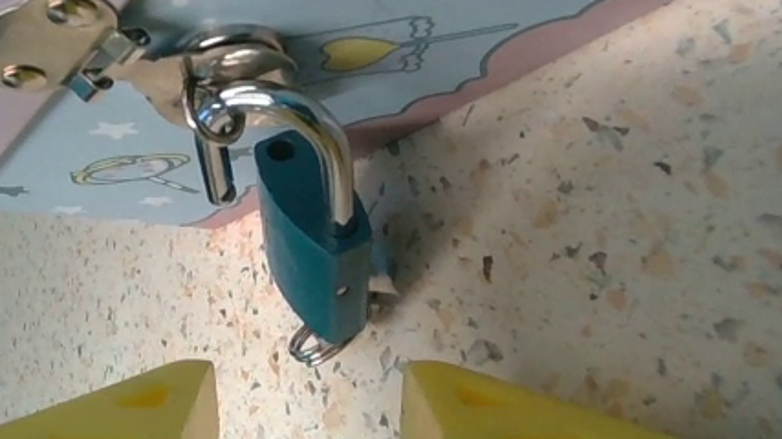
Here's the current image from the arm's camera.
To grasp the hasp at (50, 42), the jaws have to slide left.
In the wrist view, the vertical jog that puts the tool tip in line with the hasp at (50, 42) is 4.7 centimetres up.
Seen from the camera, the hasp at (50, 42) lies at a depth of 7.7 centimetres.
